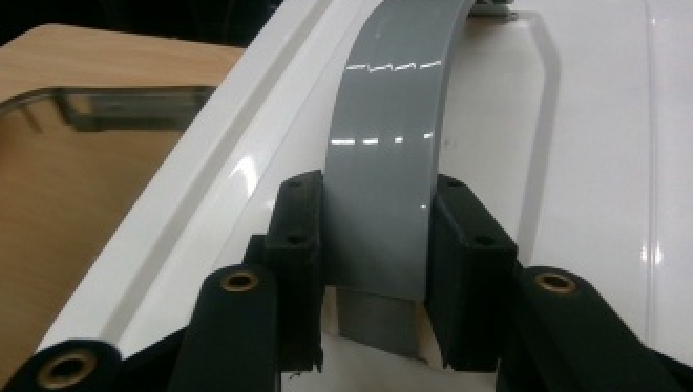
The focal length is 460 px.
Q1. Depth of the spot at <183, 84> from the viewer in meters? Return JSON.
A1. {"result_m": 0.503}

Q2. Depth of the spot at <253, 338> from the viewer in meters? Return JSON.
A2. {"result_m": 0.058}

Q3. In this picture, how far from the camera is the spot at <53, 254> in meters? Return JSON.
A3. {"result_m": 0.343}

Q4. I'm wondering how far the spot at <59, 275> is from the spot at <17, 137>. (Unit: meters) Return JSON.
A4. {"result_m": 0.214}

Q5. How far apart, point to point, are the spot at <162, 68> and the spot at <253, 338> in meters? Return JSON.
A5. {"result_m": 0.543}

